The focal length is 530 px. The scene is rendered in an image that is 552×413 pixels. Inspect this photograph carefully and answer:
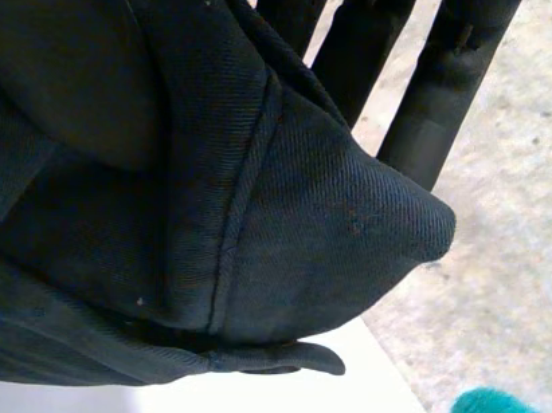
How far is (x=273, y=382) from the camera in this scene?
40.9cm

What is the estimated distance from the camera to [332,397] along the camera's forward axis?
0.47 m

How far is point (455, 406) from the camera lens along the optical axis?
34.0 centimetres

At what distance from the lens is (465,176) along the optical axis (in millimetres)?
570

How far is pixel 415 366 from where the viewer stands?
0.62 meters

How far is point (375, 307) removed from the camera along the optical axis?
24.61 inches

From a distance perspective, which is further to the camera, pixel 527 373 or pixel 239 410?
pixel 527 373

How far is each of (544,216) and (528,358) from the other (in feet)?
0.50

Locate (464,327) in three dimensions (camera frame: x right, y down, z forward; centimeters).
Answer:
(20.5, 13.3, 59.8)

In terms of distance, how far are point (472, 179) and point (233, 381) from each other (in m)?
0.34

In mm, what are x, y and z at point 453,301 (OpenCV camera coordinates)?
(193, 103, 597)

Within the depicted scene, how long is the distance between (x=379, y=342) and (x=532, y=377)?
0.16 metres

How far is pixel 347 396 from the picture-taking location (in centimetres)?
49.6

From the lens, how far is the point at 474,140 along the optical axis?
1.843 feet

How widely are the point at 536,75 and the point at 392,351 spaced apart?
33.5cm

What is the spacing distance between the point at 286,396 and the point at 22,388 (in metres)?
0.22

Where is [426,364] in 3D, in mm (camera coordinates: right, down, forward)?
(170, 179, 619)

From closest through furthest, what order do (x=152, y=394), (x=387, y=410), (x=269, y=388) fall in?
(x=152, y=394), (x=269, y=388), (x=387, y=410)

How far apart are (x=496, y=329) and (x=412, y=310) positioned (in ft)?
0.28

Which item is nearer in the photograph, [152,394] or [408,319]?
[152,394]

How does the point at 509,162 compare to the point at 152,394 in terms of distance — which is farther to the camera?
the point at 509,162

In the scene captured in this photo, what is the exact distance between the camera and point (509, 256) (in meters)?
0.57

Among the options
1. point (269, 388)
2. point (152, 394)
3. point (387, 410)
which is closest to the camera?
point (152, 394)
